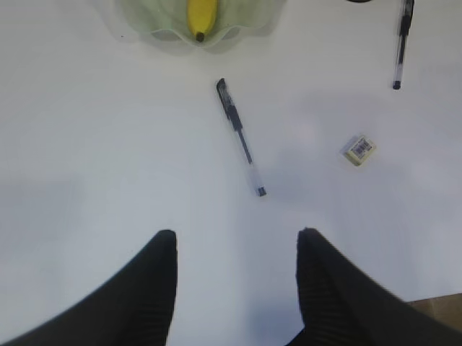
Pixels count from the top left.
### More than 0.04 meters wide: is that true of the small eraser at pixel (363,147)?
Nope.

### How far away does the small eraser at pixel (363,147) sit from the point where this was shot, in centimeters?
42.2 centimeters from the camera.

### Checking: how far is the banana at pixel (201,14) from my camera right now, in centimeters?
Somewhere near 41.1 centimeters.

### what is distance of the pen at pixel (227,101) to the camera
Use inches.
Roughly 16.8 inches.

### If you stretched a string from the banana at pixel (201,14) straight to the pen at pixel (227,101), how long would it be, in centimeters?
They're about 10.3 centimeters apart.

